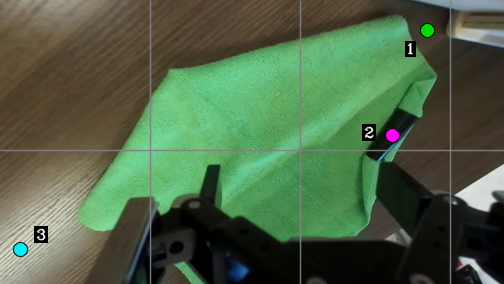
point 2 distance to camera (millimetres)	264
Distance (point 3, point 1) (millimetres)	418
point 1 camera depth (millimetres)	237
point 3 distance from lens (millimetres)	278
